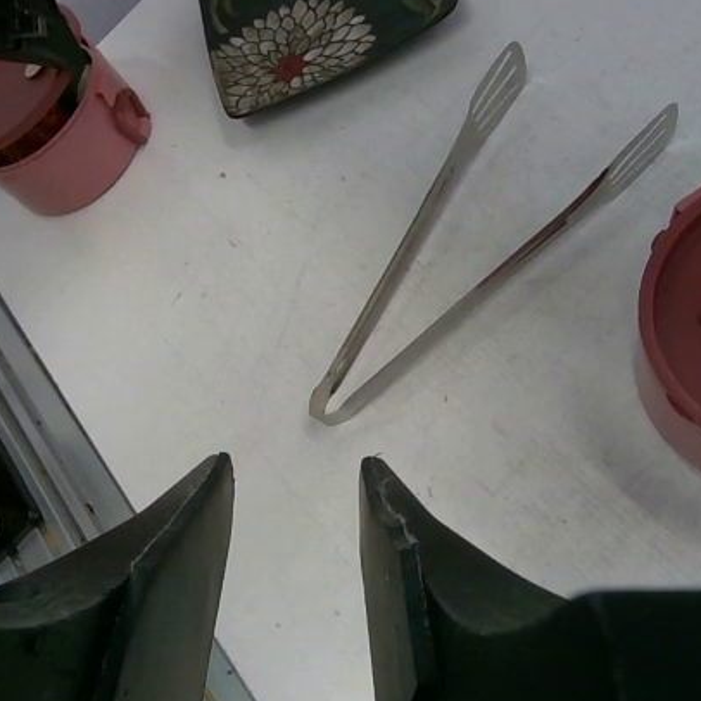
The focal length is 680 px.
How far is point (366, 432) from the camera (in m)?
0.419
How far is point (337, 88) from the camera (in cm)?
52.0
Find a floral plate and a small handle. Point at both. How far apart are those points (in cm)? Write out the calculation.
Floral plate: at (285, 33), depth ≈ 55.1 cm
Small handle: at (128, 111), depth ≈ 56.1 cm
Offset in the image plane ≈ 14.4 cm
Depth offset = 56.1 − 55.1 = 1.0 cm
Total distance = √(offset in the image plane² + depth offset²) = √(14.4² + 1.0²) = 14.4 cm
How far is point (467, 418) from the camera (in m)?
0.398
